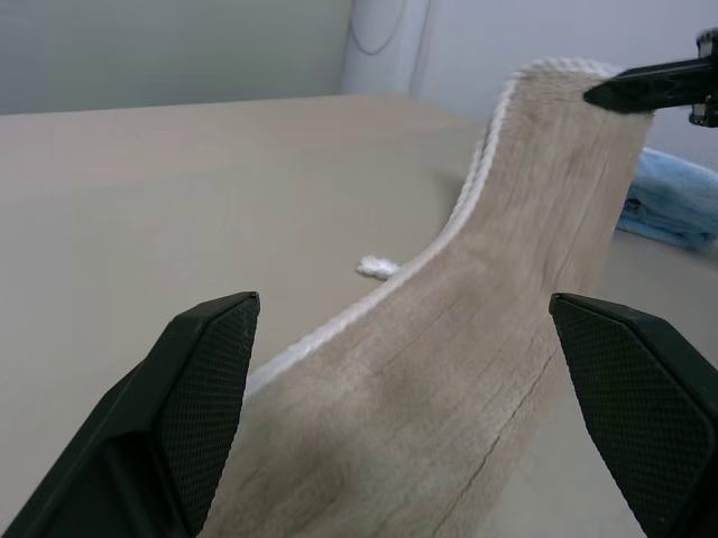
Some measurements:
### Let me know the depth of the spot at x=681, y=174.
45.1 centimeters.

### What's the depth to the spot at x=432, y=448?
18.8 centimeters.

### The spot at x=458, y=396 is it farther from camera than the spot at x=553, y=276?
No.

